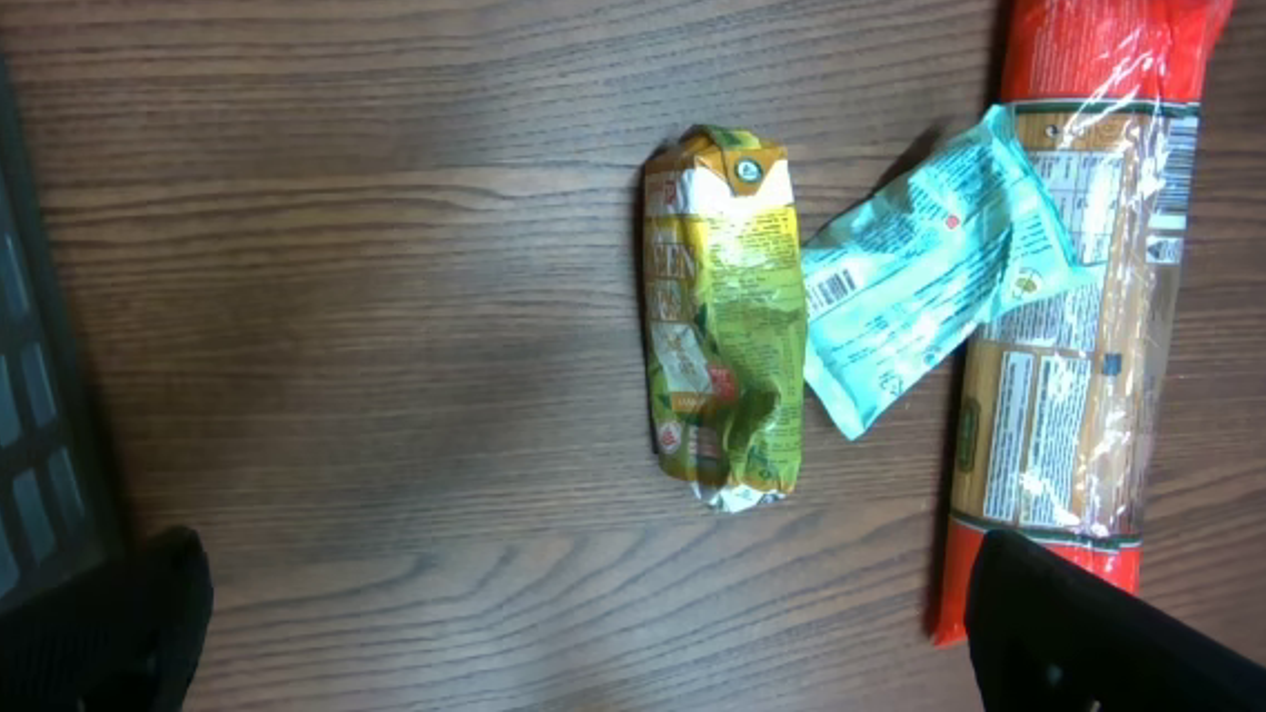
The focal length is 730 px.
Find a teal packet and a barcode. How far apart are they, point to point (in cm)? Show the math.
Teal packet: at (946, 252), depth ≈ 29.1 cm
Barcode: at (833, 290), depth ≈ 29.8 cm
Offset across the image ≈ 4.7 cm
Depth offset = 29.8 − 29.1 = 0.7 cm
Straight-line distance = √(offset across the image² + depth offset²) = √(4.7² + 0.7²) = 4.8 cm
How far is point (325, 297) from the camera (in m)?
0.29
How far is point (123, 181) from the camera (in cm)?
27.6
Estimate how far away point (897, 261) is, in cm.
29.5
